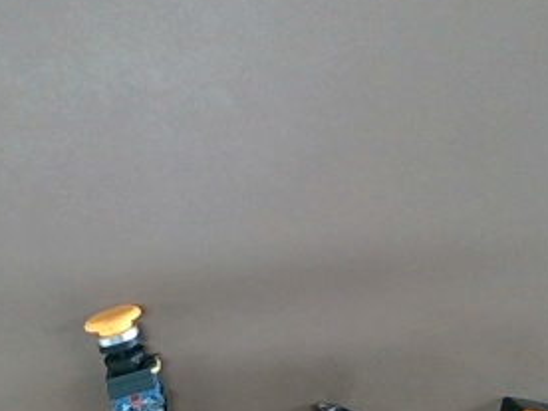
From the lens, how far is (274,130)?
523 mm

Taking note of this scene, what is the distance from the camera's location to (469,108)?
0.537 m

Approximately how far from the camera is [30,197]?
0.508m

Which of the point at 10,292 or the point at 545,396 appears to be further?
the point at 545,396

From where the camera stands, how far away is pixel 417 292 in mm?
542

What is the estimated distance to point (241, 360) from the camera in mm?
532

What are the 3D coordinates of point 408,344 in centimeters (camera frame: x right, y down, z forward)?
(9.2, 9.8, 54.4)

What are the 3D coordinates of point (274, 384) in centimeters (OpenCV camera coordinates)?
(0.0, 12.6, 53.6)

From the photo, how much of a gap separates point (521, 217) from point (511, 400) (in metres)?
0.127

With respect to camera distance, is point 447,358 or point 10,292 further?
point 447,358

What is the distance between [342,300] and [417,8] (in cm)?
20.0

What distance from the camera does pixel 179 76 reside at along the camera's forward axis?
0.514 meters

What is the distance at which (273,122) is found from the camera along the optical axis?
20.58 inches

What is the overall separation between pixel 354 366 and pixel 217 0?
0.870 ft

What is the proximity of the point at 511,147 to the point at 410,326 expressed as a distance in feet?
0.454

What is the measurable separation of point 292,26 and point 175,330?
0.219 metres

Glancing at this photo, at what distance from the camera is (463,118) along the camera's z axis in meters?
0.537

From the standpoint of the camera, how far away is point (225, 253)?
52.5 centimetres

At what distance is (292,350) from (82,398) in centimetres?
15.1

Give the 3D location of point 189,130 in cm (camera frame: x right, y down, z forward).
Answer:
(-5.7, -5.0, 51.7)

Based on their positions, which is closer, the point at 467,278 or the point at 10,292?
the point at 10,292
